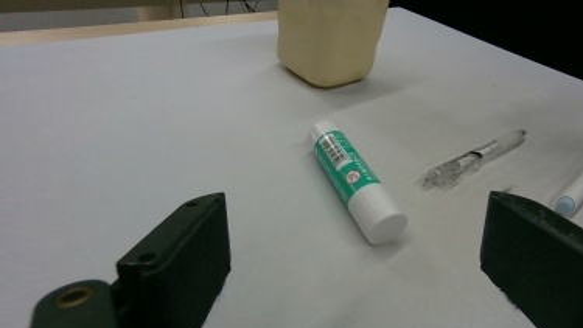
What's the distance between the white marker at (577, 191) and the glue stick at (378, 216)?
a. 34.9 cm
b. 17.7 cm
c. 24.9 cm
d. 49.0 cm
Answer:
b
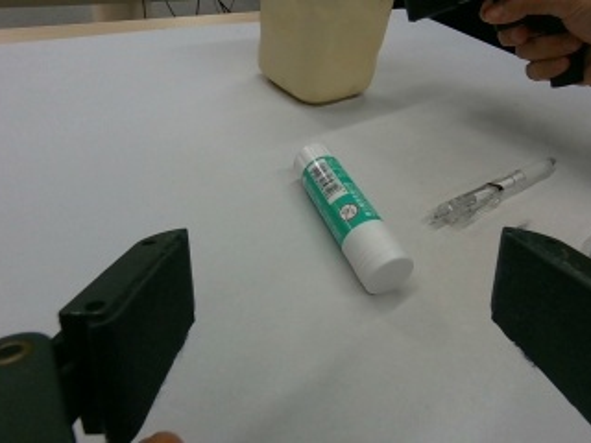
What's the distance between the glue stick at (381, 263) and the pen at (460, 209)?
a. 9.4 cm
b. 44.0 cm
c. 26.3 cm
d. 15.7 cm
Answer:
a
